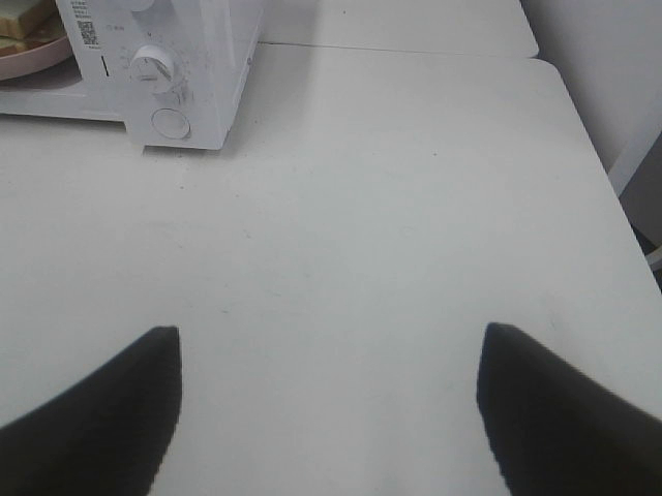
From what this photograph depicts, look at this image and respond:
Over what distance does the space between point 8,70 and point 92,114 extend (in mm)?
83

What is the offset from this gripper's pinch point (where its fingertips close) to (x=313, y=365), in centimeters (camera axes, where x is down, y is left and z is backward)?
(7.0, 1.3, -26.4)

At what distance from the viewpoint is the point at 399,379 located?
37.9 cm

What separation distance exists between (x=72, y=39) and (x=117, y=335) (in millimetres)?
253

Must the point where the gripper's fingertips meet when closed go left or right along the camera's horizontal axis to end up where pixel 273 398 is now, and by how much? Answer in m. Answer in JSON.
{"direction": "left", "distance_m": 0.041}

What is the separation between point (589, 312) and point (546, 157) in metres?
0.20

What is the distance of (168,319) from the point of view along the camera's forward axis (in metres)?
0.41

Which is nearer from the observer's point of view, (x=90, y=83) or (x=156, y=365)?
(x=156, y=365)

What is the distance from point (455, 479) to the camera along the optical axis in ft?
1.10

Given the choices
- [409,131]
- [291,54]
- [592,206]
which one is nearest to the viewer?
[592,206]

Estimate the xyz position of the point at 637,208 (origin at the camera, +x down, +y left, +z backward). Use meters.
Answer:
(-0.052, -0.779, -1.325)

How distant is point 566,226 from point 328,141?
0.26 meters

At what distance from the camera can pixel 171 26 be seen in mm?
428

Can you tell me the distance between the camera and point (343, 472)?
33.6 cm

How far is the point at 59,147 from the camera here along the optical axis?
54.4 cm

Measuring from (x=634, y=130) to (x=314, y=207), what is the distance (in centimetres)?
34.9

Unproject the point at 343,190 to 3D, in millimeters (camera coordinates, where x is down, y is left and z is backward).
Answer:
(-38, -13, -513)

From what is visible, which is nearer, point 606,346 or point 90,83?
point 606,346

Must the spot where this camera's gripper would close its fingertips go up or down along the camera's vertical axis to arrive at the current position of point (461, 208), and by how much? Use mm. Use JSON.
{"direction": "up", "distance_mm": 51}

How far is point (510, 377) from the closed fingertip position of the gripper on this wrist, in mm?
39

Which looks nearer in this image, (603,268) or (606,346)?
(606,346)

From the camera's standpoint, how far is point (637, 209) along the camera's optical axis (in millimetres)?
1327

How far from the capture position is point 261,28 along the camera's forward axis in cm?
68.4

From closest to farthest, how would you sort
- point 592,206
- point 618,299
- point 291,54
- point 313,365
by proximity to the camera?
point 313,365 < point 618,299 < point 592,206 < point 291,54

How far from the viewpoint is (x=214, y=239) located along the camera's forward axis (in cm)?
46.5

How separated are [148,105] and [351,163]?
0.674 ft

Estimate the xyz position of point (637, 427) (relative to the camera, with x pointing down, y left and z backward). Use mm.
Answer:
(29, -45, -77)
